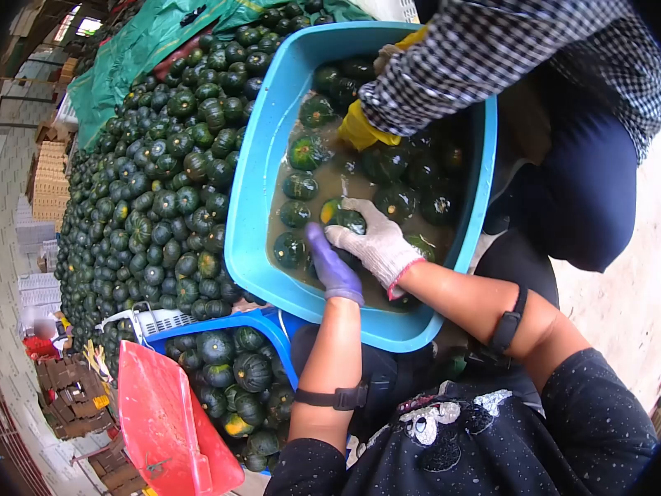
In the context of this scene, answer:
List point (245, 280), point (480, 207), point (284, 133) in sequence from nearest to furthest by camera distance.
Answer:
point (480, 207) → point (245, 280) → point (284, 133)

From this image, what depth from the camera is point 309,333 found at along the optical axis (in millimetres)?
418

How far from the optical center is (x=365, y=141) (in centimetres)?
47.7

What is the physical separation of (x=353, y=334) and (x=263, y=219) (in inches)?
13.87

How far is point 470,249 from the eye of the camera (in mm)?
338

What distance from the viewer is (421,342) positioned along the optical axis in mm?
375

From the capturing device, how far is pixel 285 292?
19.62 inches

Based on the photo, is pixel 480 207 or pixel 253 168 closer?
pixel 480 207

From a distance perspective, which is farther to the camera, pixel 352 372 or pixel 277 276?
pixel 277 276

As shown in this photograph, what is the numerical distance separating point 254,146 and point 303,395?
1.554 ft

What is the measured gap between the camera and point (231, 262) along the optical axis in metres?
0.511

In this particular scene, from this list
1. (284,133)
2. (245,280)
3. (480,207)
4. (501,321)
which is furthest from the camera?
(284,133)

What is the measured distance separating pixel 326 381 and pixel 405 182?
0.375m

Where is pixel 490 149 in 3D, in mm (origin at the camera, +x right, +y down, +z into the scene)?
(244, -148, 308)

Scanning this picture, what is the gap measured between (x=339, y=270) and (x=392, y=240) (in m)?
0.089

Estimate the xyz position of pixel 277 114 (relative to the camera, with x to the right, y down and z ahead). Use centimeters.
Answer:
(-11.8, -30.2, 51.1)

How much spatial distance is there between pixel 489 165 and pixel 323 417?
432mm

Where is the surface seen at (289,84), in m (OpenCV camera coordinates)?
(-0.091, -0.375, 0.492)

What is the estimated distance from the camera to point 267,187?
56.9 centimetres

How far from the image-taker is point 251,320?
458 mm

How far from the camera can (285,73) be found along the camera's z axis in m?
0.460

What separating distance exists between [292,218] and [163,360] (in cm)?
46.0

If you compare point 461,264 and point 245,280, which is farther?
point 245,280
